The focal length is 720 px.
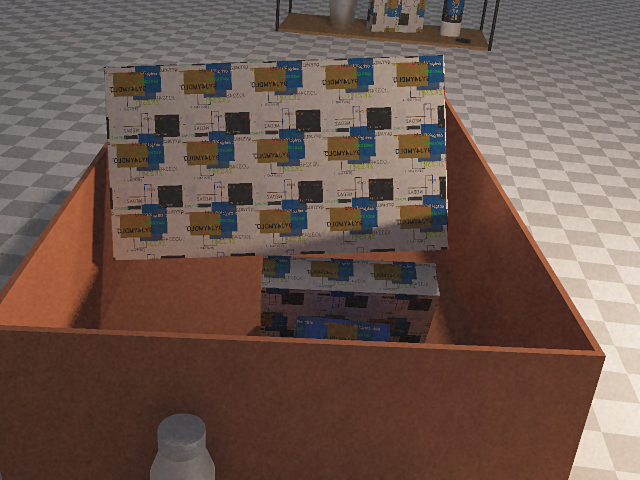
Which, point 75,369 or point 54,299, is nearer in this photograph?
point 75,369

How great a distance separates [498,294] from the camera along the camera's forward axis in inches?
27.09

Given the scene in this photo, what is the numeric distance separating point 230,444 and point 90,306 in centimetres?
27.0

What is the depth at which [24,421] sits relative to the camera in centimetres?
48.2

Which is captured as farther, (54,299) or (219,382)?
(54,299)

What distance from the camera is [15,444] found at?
1.613 feet

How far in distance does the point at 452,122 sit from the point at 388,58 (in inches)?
10.43

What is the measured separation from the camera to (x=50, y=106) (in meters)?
1.36

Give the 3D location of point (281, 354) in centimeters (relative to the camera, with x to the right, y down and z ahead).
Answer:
(-2.5, 7.3, 46.2)

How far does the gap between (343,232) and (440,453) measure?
0.25 meters

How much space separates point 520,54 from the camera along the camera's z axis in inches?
80.84

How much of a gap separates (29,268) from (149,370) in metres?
0.13

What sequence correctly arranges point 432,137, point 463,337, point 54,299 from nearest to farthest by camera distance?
point 54,299 → point 432,137 → point 463,337

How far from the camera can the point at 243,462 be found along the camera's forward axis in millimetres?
504

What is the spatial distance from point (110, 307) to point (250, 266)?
17.6 centimetres

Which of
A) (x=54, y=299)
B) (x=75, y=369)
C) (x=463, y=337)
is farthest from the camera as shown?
(x=463, y=337)

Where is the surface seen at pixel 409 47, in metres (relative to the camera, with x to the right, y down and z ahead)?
(0.252, -0.542, 2.036)

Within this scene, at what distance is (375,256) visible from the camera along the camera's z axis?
3.014 ft

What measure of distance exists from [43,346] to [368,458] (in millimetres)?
230

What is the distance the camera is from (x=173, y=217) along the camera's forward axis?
68.7 centimetres

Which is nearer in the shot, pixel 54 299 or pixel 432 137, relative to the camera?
pixel 54 299

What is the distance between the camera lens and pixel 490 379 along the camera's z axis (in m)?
0.47

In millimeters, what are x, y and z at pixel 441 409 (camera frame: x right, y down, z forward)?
(82, 114, 485)
